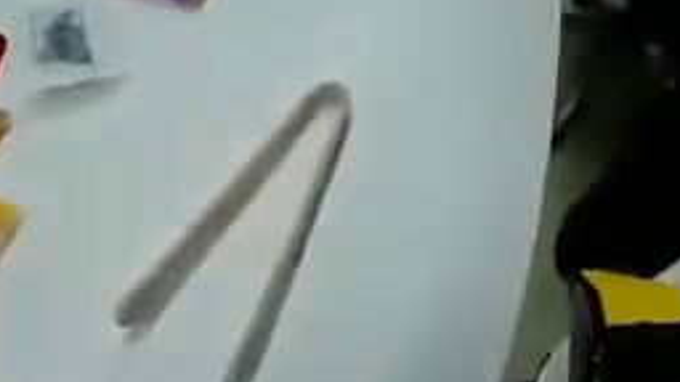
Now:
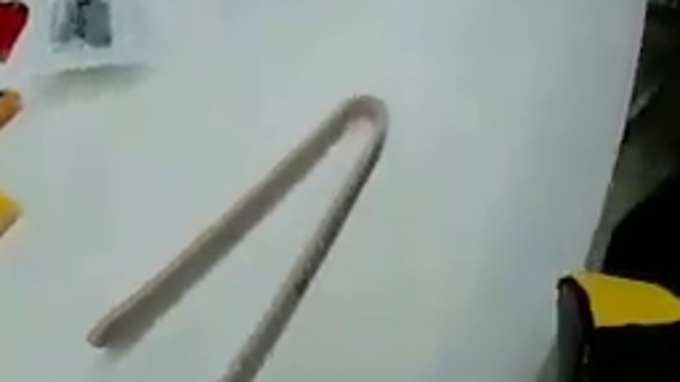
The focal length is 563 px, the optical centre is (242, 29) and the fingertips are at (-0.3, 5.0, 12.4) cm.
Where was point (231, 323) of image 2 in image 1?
[242, 294]
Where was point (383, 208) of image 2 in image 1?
[359, 179]
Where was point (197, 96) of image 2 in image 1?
[177, 100]
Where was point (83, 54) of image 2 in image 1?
[67, 73]
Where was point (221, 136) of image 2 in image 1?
[204, 132]
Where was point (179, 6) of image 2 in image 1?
[148, 26]
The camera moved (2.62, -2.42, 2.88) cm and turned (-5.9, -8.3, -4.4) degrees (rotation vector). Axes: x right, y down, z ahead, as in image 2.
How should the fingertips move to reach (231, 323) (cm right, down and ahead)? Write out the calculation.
Match in image 1: (242, 294)
Lens distortion: too large to triangulate
Depth ≈ 17.9 cm
Right of the camera ≈ -0.4 cm
Down from the camera ≈ 10.4 cm
From the fingertips = (right, down, depth) - fingertips = (-0.4, 10.4, 17.9) - (-0.3, 5.0, 12.4) = (-0.1, 5.4, 5.5) cm
Would the fingertips close on that exact spot? no
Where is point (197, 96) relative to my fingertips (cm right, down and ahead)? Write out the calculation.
Match in image 1: (177, 100)
Lens distortion: small
Without the rotation = (177, 100) rotated by (5.9, 8.3, 4.4) degrees = (256, 39)
Shift in x = 256 - 197 = 59 px
Pixels from centre = 256 - 242 = 14 px
Depth = (focal length × move right - pixels from centre × move ahead) / shift = (563 × 2.62 - 14 × 2.88) / 59 = (1475.06 - 40.32) / 59 = 1434.74 / 59 = 24.3 cm
Right of the camera = (x - centre x) × depth / focal length = (197 - 242) × 24.3 / 563 = -1.9 cm
Down from the camera = (y - centre y) × depth / focal length = (96 - 29) × 24.3 / 563 = 2.9 cm
From the fingertips = (right, down, depth) - fingertips = (-1.9, 2.9, 24.3) - (-0.3, 5.0, 12.4) = (-1.6, -2.1, 11.9) cm
Would the fingertips close on that exact spot? no
